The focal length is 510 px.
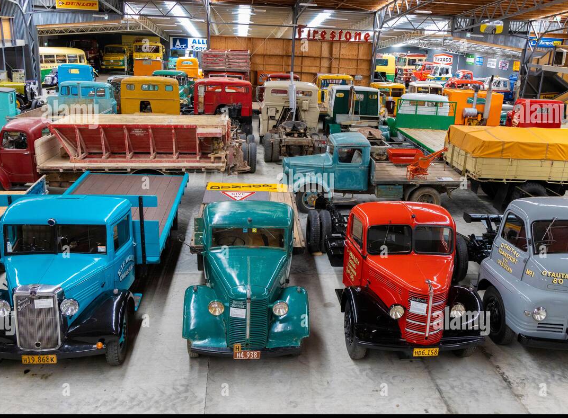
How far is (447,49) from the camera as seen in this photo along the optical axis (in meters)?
47.1

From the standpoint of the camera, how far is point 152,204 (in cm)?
810

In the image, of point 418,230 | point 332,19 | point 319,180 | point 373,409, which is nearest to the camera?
point 373,409

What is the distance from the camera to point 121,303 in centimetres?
676

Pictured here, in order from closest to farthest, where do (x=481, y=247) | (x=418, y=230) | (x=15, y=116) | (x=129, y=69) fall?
1. (x=418, y=230)
2. (x=481, y=247)
3. (x=15, y=116)
4. (x=129, y=69)

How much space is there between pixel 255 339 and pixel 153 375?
1.36m

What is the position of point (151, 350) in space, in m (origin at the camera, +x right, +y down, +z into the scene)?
(-1.78, 1.91, 7.01)

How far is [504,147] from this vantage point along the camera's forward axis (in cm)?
1192

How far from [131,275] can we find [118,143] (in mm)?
6561

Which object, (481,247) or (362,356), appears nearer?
(362,356)

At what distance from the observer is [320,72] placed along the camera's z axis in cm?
3201

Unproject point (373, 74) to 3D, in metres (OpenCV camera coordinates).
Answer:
(5.73, -8.54, 32.50)

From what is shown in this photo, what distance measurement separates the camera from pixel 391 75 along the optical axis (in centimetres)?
4202

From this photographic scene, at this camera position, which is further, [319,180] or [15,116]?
[15,116]

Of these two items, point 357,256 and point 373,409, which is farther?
point 357,256

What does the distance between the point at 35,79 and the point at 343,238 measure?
93.8 ft

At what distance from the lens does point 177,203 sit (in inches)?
409

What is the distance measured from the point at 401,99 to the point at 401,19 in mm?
25675

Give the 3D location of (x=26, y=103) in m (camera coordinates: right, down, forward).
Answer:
(-12.91, -5.33, 26.36)

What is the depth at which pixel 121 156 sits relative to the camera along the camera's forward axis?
13544mm

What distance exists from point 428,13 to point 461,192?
19.7 metres

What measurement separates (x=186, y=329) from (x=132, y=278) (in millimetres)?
1925

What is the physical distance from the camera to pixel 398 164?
1327cm
